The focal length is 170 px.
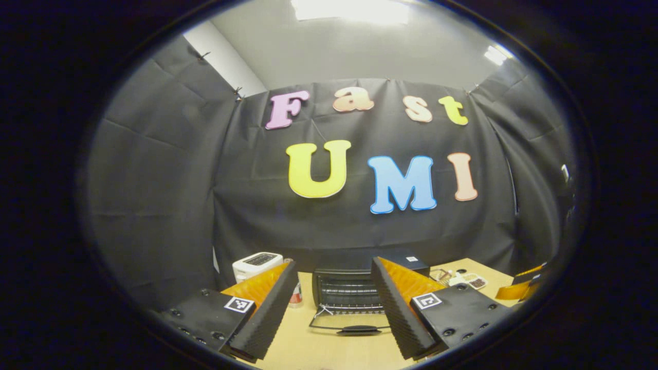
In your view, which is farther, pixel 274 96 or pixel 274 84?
pixel 274 84

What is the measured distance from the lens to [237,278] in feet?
1.449

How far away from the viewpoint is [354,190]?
0.822 meters

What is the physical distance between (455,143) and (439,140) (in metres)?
0.141

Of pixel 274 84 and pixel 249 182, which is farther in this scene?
pixel 274 84

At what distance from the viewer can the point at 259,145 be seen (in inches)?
37.89

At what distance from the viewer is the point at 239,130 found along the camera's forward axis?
100.0 cm

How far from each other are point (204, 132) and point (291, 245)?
0.957 metres

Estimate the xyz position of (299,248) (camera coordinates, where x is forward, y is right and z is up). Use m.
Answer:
(0.791, -0.154, -0.358)

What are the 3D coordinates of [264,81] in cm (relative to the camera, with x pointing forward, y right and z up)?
(194.7, -104.2, 194.4)

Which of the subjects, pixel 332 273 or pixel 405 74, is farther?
pixel 405 74

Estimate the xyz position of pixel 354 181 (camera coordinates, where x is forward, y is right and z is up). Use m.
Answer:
(0.832, 0.127, 0.041)

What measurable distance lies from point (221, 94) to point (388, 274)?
1.513 m

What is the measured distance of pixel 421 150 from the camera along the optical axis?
0.833 metres

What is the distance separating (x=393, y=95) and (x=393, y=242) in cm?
109.9

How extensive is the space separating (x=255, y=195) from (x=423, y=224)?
3.047ft

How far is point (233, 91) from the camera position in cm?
102.9

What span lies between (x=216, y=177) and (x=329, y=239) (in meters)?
0.825

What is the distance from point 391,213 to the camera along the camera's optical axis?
30.60 inches

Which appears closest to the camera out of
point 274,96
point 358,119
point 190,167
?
point 190,167

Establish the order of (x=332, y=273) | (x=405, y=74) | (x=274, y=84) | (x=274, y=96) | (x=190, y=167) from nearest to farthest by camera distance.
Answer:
(x=332, y=273)
(x=190, y=167)
(x=274, y=96)
(x=405, y=74)
(x=274, y=84)

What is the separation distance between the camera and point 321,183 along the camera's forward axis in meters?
0.840

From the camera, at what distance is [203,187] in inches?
29.45
